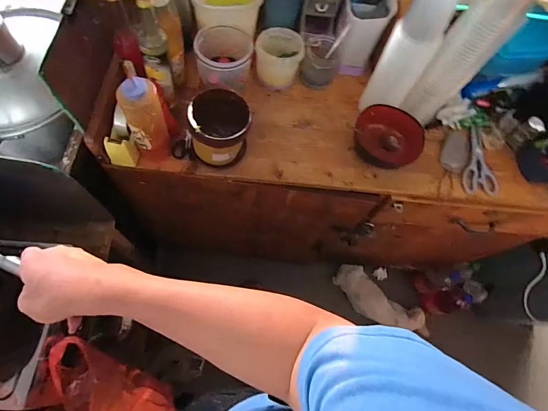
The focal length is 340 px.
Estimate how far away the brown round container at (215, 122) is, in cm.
72.2
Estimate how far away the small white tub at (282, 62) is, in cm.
84.9
